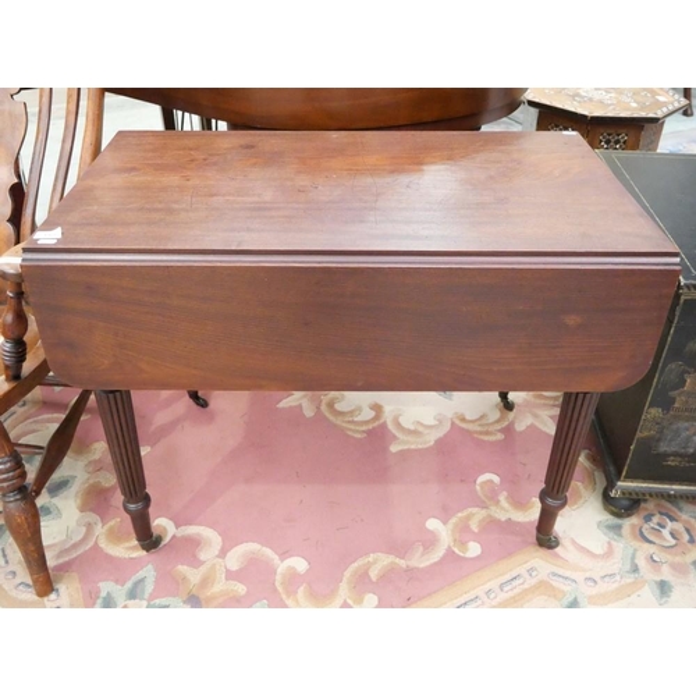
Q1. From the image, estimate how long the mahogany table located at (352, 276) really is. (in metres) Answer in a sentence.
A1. The maximum extent of the mahogany table located at (352, 276) is roughly 0.98 metres.

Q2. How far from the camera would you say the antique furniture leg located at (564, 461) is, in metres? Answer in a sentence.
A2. The picture puts the antique furniture leg located at (564, 461) at a depth of 1.72 metres.

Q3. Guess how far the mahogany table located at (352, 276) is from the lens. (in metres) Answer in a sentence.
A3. The mahogany table located at (352, 276) is at a depth of 1.44 metres.

